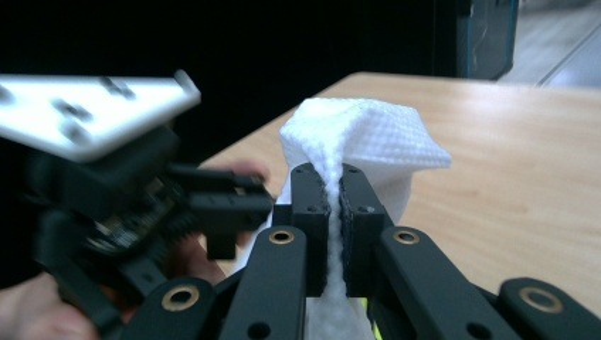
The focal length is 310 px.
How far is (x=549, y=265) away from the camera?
0.222 m

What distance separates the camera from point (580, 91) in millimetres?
388

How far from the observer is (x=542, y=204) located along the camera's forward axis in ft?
0.875

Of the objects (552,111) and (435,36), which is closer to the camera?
(552,111)

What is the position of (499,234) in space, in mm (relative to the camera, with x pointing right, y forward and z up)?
(167, 254, -53)

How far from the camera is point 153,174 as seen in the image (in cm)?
13.1

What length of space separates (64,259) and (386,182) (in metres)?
0.132

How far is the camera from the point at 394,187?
0.140 meters

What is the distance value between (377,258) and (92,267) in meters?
0.117

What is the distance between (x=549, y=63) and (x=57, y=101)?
2.383m

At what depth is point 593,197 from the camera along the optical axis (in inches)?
10.18

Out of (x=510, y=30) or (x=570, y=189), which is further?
(x=510, y=30)

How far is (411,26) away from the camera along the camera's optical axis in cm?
128.2

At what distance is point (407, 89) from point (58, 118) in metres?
0.526

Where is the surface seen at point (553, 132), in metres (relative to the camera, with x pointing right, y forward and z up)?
(0.282, 0.338, 0.043)

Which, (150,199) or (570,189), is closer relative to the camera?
(150,199)

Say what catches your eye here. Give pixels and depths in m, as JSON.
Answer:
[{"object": "wipe", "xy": [359, 139], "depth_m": 0.121}]

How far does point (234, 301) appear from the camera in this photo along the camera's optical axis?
0.052m
